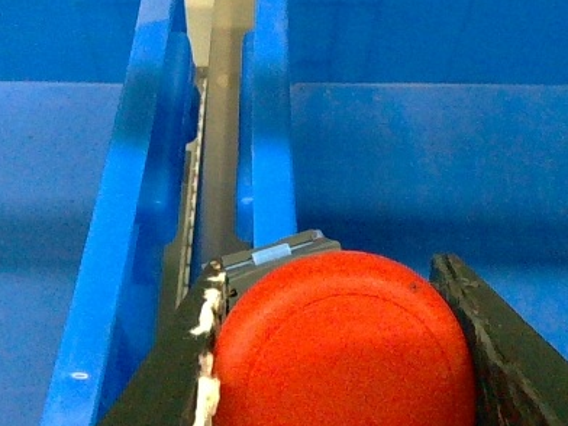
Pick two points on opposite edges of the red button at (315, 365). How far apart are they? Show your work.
Real size ≈ 3.6 cm
Edge pixels: (213, 365), (471, 365)
Size in the image = 471 - 213 = 258 px
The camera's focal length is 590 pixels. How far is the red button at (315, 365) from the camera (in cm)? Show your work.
Depth = focal length * real size / size in the image = 590 * 3.6 / 258 = 8.2 cm
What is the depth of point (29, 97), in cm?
44.1
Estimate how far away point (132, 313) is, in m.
0.211
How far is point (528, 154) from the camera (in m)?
0.429
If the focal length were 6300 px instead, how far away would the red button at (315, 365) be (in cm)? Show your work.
Depth = focal length * real size / size in the image = 6300 * 3.6 / 258 = 87.9 cm
